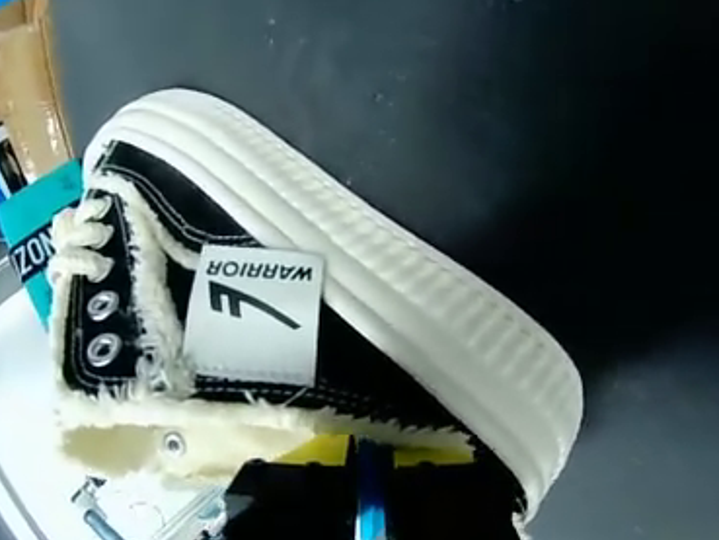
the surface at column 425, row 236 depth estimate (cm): 11.7
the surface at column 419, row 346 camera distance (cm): 9.8
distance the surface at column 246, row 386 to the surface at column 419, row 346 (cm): 4.4
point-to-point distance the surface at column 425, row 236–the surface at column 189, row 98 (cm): 10.8
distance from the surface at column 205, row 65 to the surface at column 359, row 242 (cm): 10.1
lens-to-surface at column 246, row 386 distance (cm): 9.5
